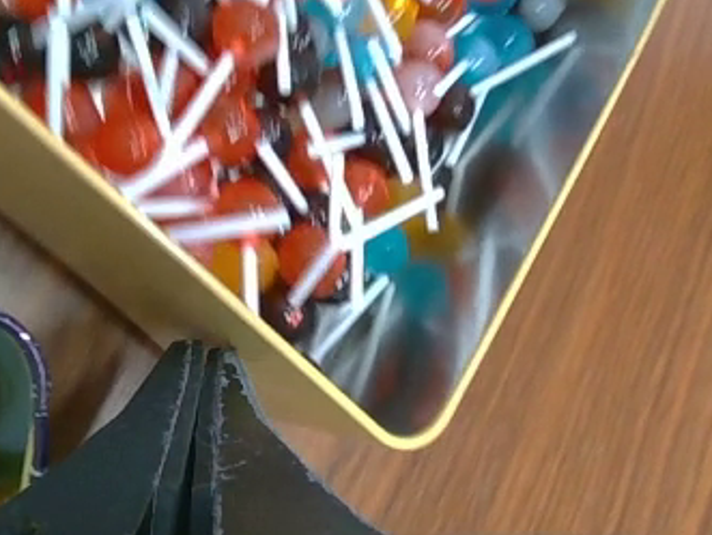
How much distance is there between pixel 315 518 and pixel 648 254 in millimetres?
226

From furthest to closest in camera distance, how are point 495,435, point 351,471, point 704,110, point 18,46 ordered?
point 704,110 > point 495,435 > point 351,471 > point 18,46

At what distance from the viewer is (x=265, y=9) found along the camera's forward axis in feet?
0.538

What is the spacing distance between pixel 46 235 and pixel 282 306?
0.049 meters

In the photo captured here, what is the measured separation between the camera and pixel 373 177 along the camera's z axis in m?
0.179

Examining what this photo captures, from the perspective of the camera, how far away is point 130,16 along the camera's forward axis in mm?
151

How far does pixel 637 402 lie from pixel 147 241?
7.70 inches

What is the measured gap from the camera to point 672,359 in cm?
28.7

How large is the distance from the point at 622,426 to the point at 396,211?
0.417 ft

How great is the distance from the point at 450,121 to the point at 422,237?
0.028 metres

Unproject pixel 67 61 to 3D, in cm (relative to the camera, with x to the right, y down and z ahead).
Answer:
(-5.2, -3.7, 14.4)

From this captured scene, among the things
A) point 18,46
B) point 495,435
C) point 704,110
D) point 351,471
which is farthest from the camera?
point 704,110

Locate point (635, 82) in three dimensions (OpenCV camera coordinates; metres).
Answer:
(0.090, -0.060, 0.280)

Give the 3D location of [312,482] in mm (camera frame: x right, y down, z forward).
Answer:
(-5, 22, 89)

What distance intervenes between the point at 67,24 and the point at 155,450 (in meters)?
0.087

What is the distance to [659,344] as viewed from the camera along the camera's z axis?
0.929 ft

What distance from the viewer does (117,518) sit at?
0.075 m

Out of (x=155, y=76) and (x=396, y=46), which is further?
(x=396, y=46)

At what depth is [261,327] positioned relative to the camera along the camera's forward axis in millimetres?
133

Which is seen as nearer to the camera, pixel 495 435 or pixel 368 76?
pixel 368 76

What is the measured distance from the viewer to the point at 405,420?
153 millimetres

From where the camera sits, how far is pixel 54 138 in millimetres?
114

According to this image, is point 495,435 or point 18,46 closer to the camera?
point 18,46
